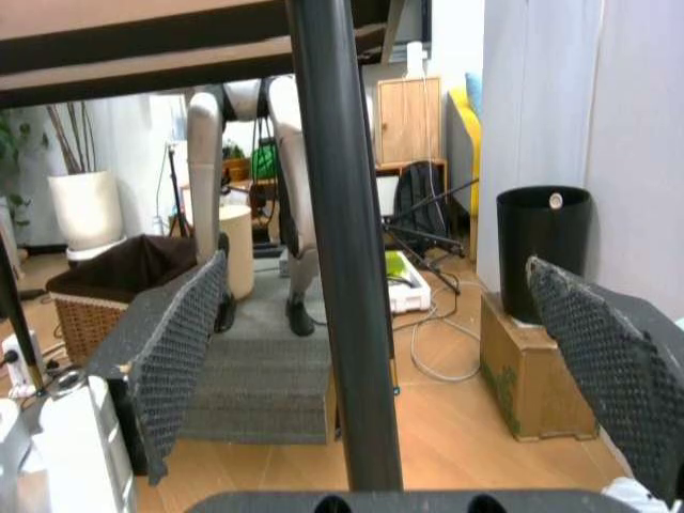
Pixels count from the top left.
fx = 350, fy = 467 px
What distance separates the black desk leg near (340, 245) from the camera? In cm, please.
About 26.6cm from the camera.
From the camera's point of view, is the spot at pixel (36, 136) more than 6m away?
No.
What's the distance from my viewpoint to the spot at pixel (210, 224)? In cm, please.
Roughly 102.0cm from the viewpoint.
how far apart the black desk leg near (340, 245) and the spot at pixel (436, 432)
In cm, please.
Best guess: 79.9cm.
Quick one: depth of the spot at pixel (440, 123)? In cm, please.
About 214.0cm from the camera.
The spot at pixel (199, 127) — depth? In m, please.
The depth is 0.946m.
